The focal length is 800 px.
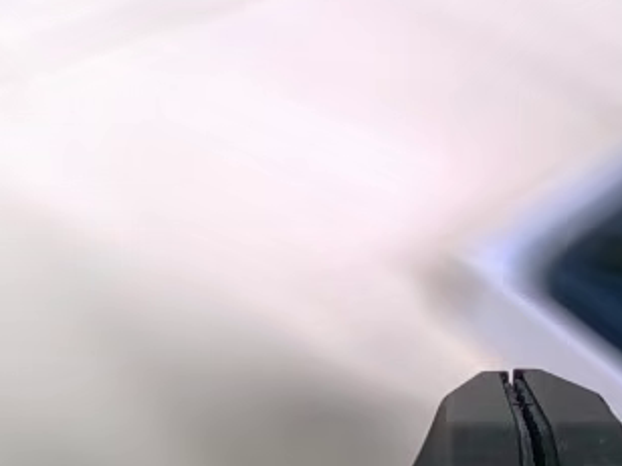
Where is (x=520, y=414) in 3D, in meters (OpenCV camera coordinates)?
(0.021, 0.018, 0.076)

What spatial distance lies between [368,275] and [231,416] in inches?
1.72

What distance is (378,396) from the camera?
0.145 metres

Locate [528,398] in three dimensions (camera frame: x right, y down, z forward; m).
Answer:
(0.023, 0.017, 0.080)

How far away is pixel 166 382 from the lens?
14.7 centimetres

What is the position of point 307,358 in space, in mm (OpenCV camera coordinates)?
(0, 24, 152)

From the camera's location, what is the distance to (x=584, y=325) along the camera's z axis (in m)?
0.142

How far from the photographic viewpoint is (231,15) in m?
0.242

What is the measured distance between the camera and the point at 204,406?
14.3 centimetres

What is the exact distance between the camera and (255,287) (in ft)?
0.541

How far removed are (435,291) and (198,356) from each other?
4.9 cm

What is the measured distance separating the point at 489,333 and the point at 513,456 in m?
0.086

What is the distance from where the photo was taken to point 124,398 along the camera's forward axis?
0.473 ft

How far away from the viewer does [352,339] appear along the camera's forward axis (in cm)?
15.5

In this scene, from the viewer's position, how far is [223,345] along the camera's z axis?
15.3 centimetres
